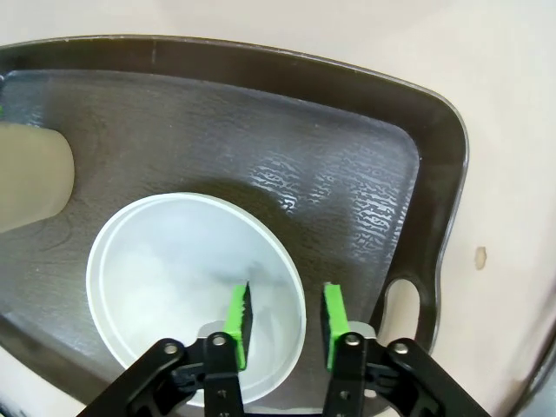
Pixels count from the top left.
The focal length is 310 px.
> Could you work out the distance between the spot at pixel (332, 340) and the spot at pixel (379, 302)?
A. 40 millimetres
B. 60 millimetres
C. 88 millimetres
C.
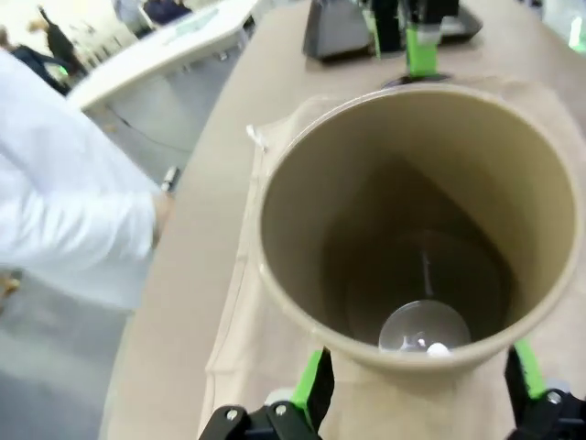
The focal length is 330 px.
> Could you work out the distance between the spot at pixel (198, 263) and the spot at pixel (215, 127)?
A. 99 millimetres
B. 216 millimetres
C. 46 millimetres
B.
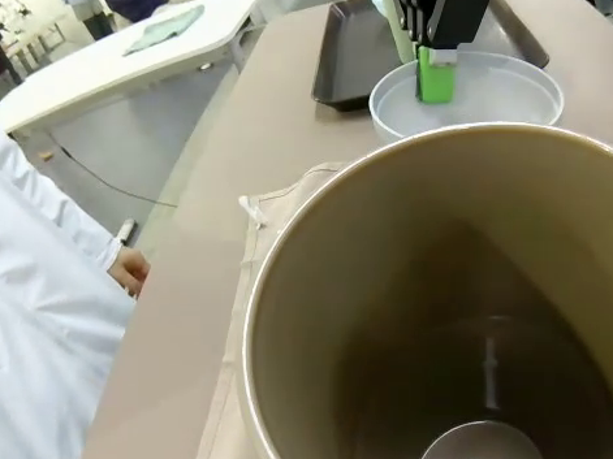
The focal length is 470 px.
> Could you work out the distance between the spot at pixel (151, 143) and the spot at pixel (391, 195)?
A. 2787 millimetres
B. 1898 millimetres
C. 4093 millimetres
A.
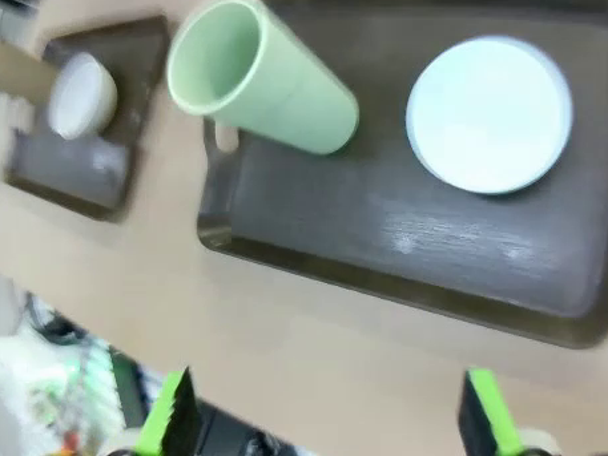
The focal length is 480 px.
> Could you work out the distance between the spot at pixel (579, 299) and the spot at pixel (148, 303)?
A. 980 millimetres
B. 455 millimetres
B.
